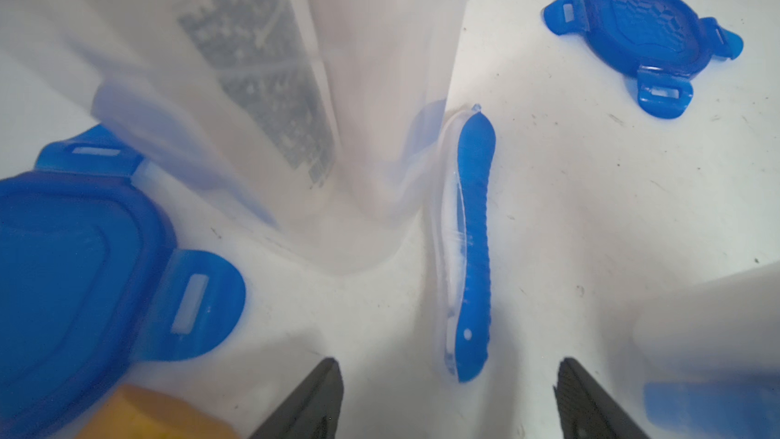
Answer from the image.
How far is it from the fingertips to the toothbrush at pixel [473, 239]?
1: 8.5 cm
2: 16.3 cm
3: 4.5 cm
3
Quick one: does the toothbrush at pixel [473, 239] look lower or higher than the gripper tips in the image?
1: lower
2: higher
2
